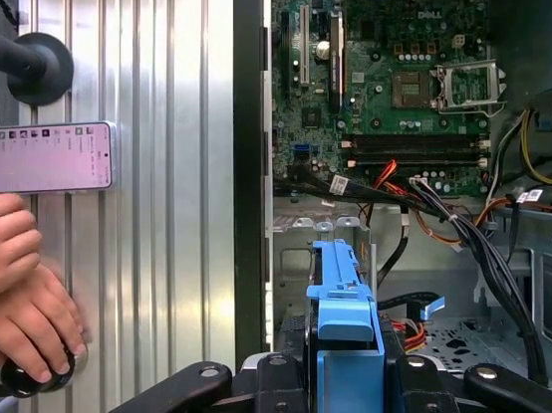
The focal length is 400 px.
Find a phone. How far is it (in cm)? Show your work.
Pixel: (52, 157)
Edge pixels: (54, 124), (57, 191)
Size in the image = √((57 - 54)² + (191 - 124)²) = 67 px
Physical size ≈ 7.6 cm
Depth = focal length · physical size / size in the image = 400 · 7.6 / 67 = 45.4 cm
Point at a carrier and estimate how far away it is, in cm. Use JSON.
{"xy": [345, 309], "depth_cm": 12.2}
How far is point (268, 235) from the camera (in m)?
0.28
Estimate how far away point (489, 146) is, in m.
0.42
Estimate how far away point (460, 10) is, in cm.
43.9
